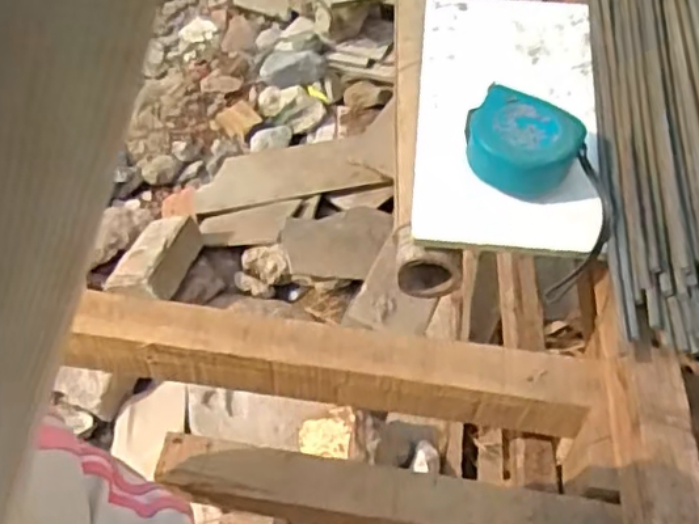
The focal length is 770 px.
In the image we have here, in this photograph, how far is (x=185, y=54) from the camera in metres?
2.120

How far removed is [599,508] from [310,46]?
1.755m

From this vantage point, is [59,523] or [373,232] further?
[373,232]

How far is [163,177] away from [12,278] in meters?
1.861

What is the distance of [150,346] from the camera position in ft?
1.822

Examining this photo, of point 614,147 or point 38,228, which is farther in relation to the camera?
point 614,147

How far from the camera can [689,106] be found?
0.561m

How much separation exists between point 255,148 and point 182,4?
0.648m

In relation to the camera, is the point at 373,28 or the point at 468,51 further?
the point at 373,28

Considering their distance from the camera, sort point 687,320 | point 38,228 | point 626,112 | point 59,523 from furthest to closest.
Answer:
point 626,112 > point 687,320 > point 59,523 > point 38,228

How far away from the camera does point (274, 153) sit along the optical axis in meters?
1.794

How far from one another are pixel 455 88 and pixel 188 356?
0.307 metres

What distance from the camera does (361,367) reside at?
0.537m

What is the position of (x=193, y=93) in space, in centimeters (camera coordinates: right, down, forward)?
(-42.2, -45.8, 208.7)

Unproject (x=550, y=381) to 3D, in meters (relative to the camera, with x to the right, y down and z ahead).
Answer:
(0.140, 0.083, 0.533)

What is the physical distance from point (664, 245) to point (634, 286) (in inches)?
1.39

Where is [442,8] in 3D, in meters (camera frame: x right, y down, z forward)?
(0.084, -0.230, 0.686)

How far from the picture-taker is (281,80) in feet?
6.677

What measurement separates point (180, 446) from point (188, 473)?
19mm

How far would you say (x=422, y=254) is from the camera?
543 mm

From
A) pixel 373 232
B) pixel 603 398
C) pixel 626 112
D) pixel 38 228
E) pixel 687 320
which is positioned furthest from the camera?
pixel 373 232

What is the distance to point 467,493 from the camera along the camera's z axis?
485 mm

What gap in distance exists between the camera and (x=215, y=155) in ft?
6.265
